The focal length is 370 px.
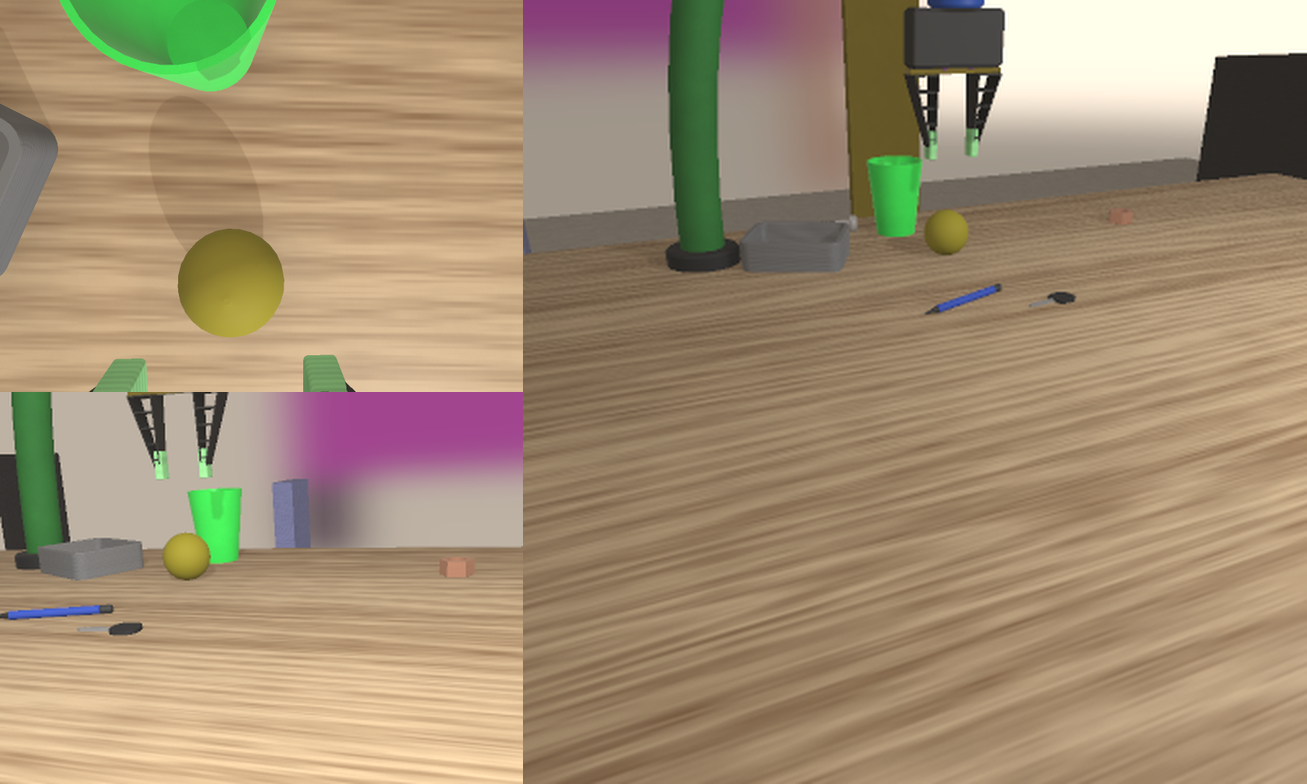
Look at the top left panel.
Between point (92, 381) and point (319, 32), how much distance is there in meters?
0.255

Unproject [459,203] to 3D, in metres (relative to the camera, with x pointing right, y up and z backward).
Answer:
(0.119, -0.005, -0.226)

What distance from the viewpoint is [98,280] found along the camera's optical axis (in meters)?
0.231

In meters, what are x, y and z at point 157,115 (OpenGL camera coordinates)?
(-0.061, 0.047, -0.220)

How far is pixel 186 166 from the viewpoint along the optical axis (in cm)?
22.4

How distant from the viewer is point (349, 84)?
21.9 cm

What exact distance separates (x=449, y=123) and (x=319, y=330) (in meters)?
0.148

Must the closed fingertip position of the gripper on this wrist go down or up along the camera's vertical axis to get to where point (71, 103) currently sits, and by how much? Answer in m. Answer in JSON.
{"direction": "up", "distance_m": 0.110}

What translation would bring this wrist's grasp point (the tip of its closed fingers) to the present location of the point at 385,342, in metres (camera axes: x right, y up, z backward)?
(0.088, -0.037, -0.125)

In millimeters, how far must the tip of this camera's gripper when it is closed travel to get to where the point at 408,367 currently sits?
172

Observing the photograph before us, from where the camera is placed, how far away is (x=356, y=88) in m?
0.219

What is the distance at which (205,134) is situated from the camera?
0.222 m

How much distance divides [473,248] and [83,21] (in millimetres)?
233

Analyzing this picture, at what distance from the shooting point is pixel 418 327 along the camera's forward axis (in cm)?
23.4

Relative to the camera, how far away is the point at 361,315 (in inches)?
9.19

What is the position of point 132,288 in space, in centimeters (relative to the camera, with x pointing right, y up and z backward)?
(-8.0, -5.7, -23.1)

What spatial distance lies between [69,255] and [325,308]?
0.160 metres

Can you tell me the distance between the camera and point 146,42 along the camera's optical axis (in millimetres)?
180

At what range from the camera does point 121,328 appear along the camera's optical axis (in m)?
0.234

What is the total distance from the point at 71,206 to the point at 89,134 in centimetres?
4.5

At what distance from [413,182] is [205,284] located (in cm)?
13.7

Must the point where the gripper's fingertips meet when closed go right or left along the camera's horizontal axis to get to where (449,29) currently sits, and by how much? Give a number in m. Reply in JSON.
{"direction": "right", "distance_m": 0.119}

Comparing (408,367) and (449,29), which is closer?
(449,29)

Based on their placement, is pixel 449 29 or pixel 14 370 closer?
pixel 449 29
